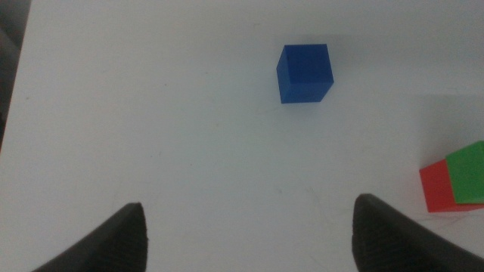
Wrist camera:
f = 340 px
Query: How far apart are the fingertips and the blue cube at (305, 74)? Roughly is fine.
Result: 11 inches
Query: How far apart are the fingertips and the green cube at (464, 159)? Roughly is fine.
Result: 11 inches
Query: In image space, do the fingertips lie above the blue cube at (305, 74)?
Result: no
